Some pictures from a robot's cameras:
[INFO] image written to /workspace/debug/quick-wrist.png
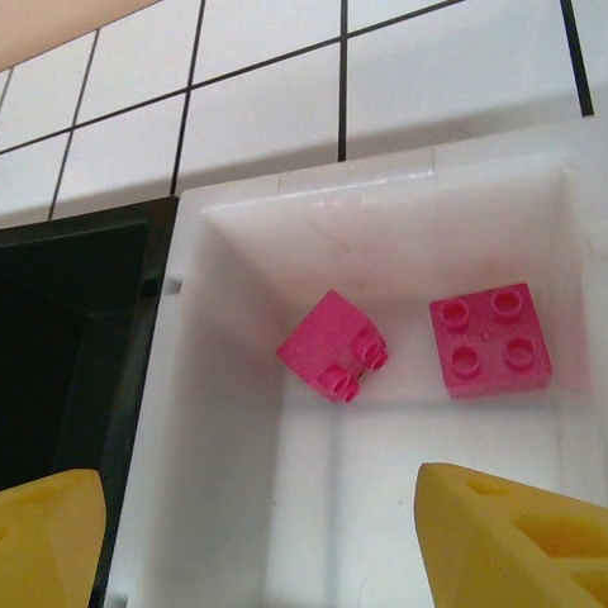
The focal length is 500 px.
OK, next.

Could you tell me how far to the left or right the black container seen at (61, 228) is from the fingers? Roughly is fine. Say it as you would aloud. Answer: Seven centimetres to the left.
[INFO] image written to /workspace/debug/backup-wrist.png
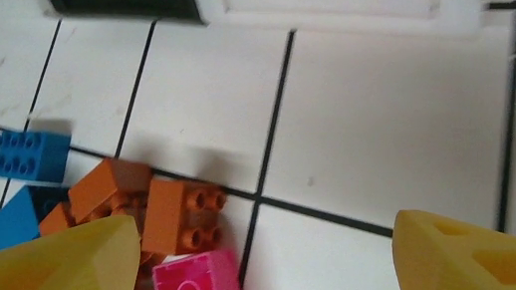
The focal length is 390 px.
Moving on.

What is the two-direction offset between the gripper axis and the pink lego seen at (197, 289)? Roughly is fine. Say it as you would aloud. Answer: Three centimetres to the left, then eight centimetres down.
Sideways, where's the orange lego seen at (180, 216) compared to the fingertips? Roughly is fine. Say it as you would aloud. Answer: Three centimetres to the left.
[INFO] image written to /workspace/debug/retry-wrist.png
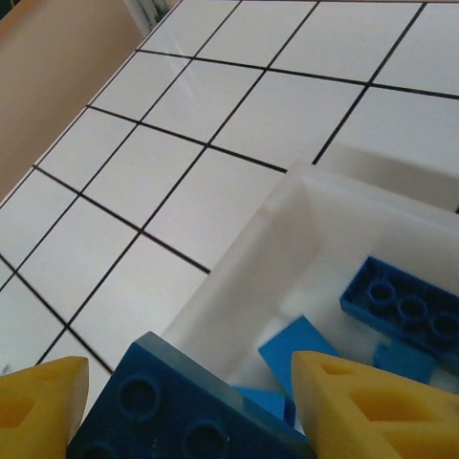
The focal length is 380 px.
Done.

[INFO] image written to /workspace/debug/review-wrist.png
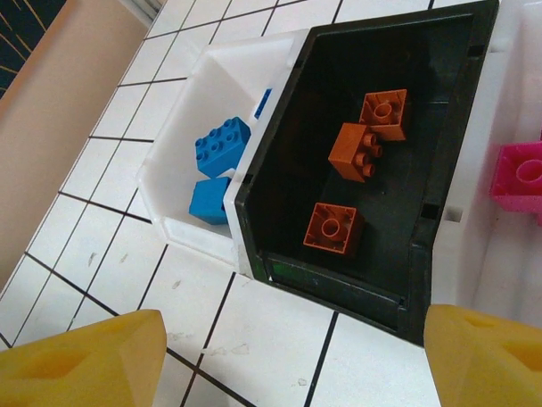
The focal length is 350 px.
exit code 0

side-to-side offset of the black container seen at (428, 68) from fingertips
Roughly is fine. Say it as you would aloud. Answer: Nine centimetres to the right.
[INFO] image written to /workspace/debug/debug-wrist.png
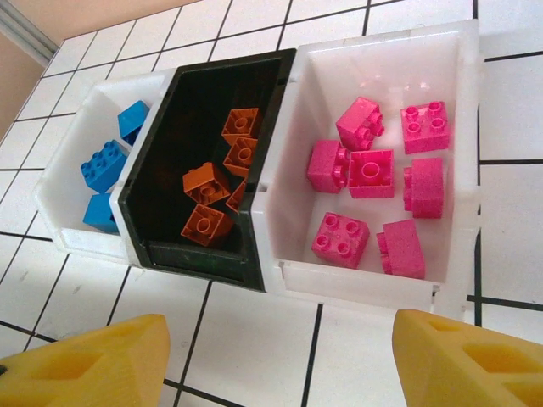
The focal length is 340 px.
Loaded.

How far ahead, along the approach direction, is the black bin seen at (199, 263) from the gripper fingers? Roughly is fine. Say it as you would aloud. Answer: Fourteen centimetres.
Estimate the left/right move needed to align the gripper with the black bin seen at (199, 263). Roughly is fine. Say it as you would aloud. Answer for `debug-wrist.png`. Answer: Six centimetres to the left.
